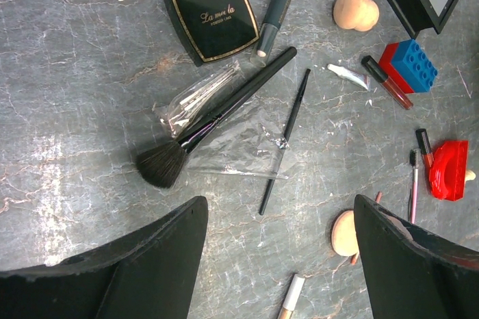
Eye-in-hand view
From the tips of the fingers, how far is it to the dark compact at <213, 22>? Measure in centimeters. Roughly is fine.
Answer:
18 centimetres.
